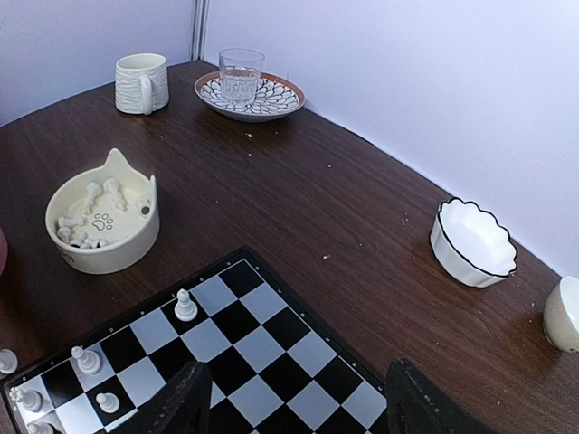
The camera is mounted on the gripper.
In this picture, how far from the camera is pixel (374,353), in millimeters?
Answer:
267
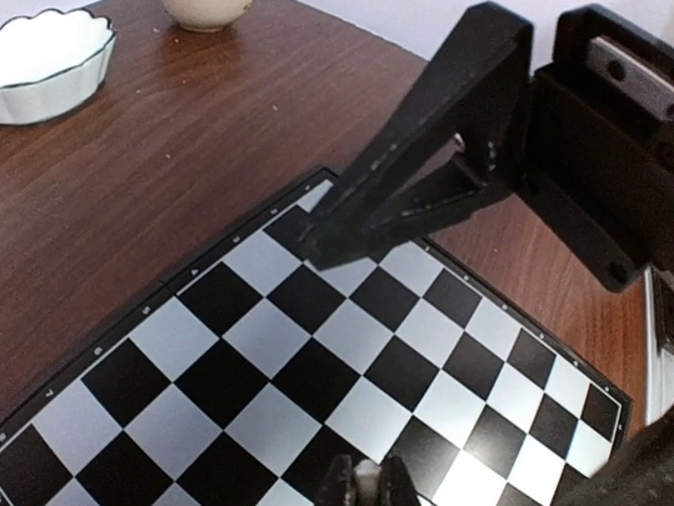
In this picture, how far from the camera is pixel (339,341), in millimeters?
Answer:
209
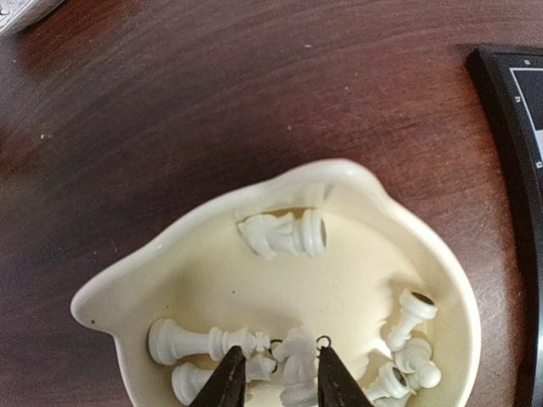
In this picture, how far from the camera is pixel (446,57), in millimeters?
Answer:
114
